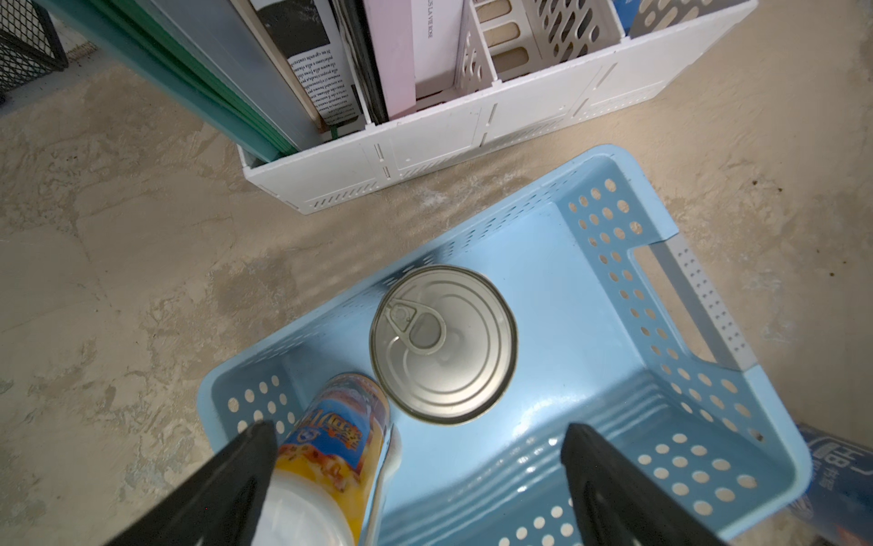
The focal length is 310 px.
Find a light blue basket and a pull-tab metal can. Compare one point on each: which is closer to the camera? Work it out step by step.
Light blue basket: pixel (699, 307), depth ≈ 17.6 cm
Pull-tab metal can: pixel (441, 342), depth ≈ 14.9 cm
Compare the depths: 14.9 < 17.6
Closer: pull-tab metal can
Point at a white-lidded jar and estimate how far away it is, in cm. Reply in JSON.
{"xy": [340, 425], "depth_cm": 17.1}
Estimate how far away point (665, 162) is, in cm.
25.9
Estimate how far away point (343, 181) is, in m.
0.228
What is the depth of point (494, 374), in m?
0.147
